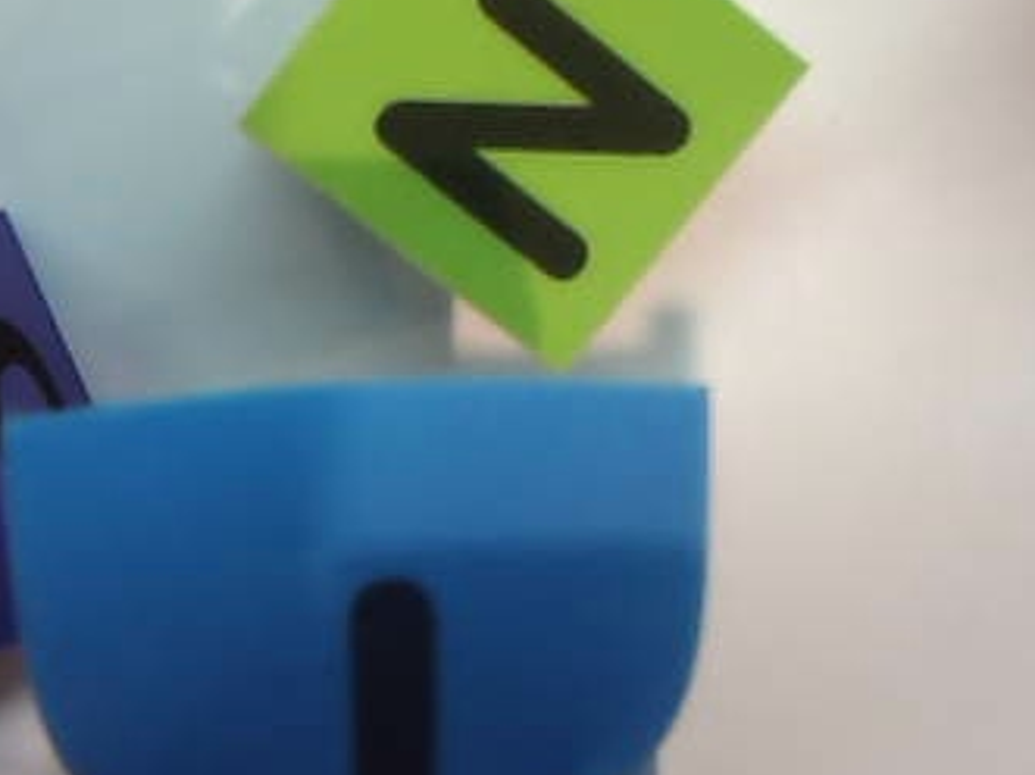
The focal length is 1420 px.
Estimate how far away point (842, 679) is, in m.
0.242
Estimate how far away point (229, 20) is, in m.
0.215
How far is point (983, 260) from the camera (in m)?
0.231
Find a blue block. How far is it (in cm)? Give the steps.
Pixel: (351, 626)
Opposite edges: (39, 689), (683, 689)
Size in pixels = 683 - 39 = 644 px
True size ≈ 4.4 cm
Distance from the camera = focal length · true size / size in pixels = 1420 · 4.4 / 644 = 9.7 cm
